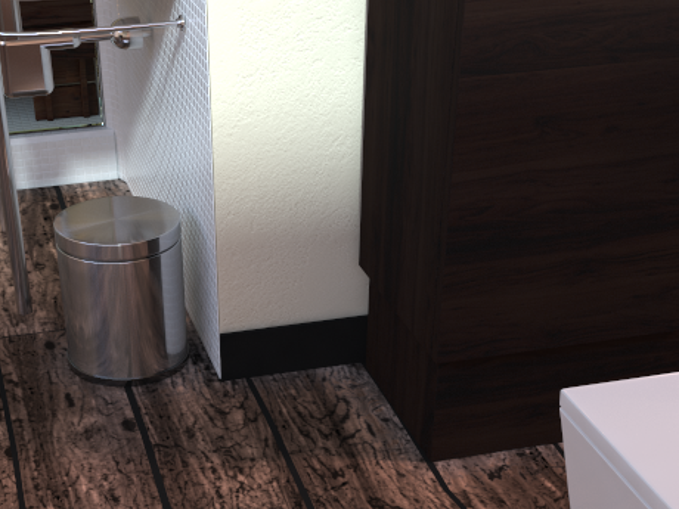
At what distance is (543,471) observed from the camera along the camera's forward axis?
2.05 metres

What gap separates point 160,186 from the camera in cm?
262

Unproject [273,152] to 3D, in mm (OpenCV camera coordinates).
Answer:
(-106, -161, 2106)

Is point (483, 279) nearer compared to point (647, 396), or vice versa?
point (647, 396)

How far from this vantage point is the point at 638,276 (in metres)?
1.97

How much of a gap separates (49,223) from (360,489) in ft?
3.97

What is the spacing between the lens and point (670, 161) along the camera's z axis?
1880 millimetres

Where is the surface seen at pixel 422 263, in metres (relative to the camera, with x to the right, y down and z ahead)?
(0.12, 0.01, 1.93)

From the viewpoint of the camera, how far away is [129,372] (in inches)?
88.4

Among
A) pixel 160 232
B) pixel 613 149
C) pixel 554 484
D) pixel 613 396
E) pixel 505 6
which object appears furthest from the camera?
pixel 160 232

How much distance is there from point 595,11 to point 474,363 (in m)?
0.55

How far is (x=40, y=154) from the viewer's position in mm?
3053

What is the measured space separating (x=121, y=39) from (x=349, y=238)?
0.59 metres

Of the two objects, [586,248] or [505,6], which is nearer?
[505,6]

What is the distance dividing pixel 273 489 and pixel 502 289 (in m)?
0.46

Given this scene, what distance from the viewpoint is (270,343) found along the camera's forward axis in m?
2.27

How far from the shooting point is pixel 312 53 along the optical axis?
6.72 ft

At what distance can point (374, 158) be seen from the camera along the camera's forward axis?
2086 millimetres

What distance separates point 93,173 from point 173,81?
0.87 m

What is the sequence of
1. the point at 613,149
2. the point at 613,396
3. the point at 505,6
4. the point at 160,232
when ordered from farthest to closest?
the point at 160,232, the point at 613,149, the point at 505,6, the point at 613,396

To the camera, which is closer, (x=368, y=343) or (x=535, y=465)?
(x=535, y=465)

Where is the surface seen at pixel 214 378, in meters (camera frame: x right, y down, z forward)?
(-0.22, 0.22, 2.29)

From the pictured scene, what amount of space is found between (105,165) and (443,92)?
151cm
